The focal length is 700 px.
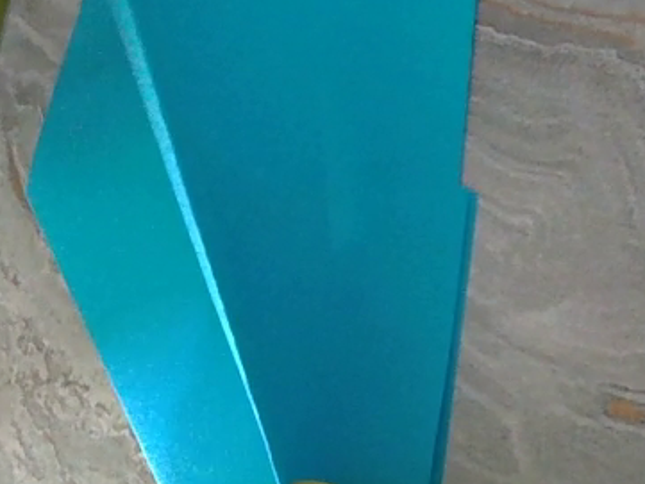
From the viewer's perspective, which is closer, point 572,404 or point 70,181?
point 572,404

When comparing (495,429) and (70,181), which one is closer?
(495,429)

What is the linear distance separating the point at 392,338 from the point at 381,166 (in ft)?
0.083

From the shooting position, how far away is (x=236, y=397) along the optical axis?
107 mm

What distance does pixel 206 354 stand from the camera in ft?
0.367

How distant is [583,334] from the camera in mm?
91

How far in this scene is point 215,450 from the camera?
10.7 cm

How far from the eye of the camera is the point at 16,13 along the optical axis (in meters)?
0.173

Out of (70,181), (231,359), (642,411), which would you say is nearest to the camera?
(642,411)

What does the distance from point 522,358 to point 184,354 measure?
2.10 inches

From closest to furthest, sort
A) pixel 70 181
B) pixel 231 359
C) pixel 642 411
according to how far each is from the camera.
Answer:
pixel 642 411 < pixel 231 359 < pixel 70 181

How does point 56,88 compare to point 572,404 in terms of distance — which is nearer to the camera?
point 572,404

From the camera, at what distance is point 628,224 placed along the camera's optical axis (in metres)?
0.093

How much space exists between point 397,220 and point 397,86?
0.021 meters

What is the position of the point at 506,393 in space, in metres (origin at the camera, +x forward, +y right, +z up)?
(0.092, 0.024, -0.020)

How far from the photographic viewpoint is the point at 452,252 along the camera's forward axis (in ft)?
0.328

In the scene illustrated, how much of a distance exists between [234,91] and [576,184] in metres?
0.055

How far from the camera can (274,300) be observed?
4.03 inches

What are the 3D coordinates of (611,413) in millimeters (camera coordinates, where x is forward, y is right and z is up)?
(86, 35, -21)

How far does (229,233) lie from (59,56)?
0.262ft

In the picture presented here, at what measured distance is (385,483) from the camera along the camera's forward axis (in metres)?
0.092

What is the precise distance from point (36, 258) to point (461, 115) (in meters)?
0.090

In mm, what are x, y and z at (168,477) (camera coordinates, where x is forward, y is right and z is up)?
(110, -25, -38)
